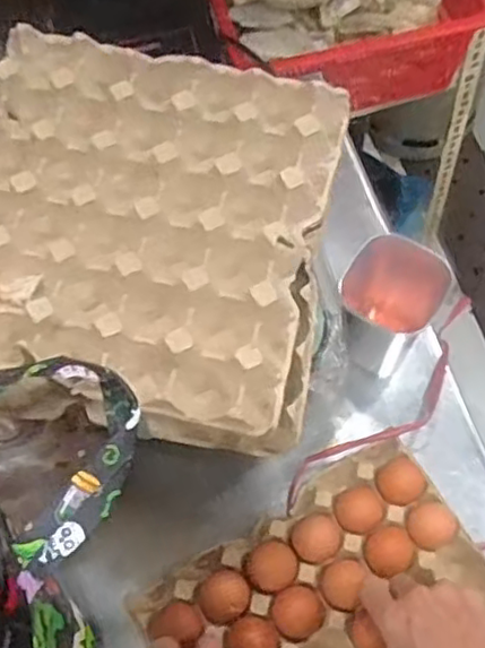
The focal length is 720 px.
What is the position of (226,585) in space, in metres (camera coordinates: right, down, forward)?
(-0.014, 0.228, 0.604)

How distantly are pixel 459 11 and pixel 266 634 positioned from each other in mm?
973

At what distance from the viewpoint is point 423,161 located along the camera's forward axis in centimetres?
180.0

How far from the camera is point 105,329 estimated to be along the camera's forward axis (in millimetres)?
508

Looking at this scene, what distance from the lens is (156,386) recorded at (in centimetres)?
53.3

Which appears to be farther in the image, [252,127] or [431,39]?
[431,39]

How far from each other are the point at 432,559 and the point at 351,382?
20.5cm

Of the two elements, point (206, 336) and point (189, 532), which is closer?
point (206, 336)

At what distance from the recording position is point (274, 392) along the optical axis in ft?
1.688

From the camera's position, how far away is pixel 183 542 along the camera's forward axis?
0.687 m

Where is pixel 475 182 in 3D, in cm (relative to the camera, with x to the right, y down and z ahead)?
(55.1, -32.5, 171.6)

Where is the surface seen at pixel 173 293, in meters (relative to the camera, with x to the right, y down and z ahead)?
(-0.050, -0.020, 0.549)

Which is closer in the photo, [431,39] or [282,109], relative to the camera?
[282,109]

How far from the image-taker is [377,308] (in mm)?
749

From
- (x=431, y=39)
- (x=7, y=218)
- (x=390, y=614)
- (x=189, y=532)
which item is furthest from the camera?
(x=431, y=39)

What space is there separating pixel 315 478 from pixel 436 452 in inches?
5.00

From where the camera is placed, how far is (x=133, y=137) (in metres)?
0.609

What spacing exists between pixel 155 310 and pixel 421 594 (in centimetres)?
29.4

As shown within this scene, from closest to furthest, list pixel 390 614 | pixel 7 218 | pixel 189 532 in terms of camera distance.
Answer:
pixel 390 614 → pixel 7 218 → pixel 189 532

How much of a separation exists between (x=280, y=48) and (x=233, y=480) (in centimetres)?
65.4

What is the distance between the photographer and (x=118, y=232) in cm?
56.3

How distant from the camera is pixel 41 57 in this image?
0.645 m

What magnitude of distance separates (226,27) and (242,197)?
23.22 inches
